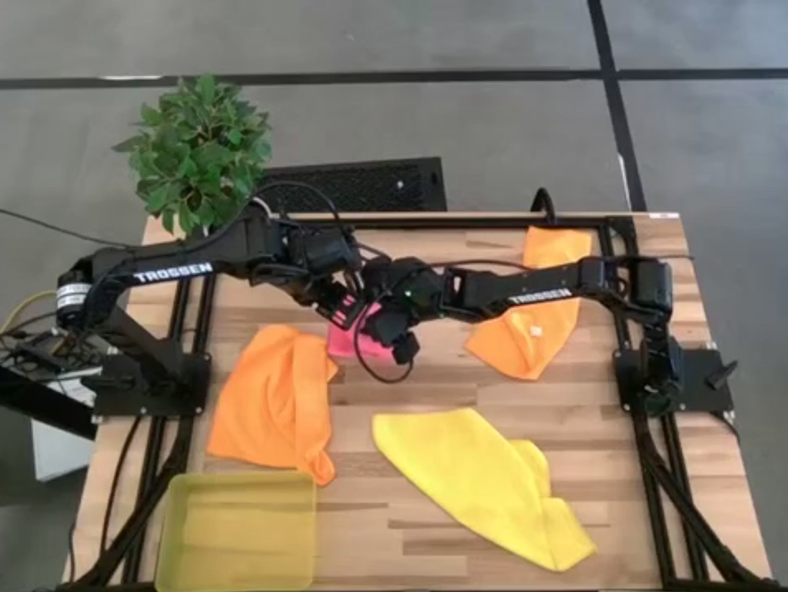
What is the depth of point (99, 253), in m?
0.65
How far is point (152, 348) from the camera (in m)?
0.85
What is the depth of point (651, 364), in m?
0.89
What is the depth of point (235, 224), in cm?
67.1
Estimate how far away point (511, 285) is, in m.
0.78
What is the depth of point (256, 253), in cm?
65.0
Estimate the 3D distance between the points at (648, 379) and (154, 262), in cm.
81.3
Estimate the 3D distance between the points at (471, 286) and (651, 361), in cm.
34.4
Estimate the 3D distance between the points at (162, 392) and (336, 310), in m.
0.39
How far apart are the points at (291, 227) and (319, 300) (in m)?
0.15
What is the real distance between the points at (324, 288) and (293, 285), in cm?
8.5
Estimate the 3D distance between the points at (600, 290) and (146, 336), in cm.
68.9
